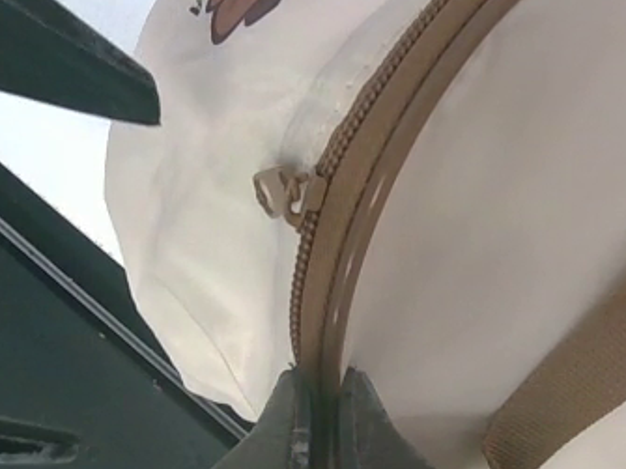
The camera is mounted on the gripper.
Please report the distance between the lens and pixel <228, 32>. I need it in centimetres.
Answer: 17 cm
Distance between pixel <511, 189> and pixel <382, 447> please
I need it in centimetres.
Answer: 6 cm
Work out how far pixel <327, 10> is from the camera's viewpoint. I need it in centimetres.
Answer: 15 cm
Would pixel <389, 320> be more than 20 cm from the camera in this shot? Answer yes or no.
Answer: no
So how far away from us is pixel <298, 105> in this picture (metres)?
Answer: 0.14 m
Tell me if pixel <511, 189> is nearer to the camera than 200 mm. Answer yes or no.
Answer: yes
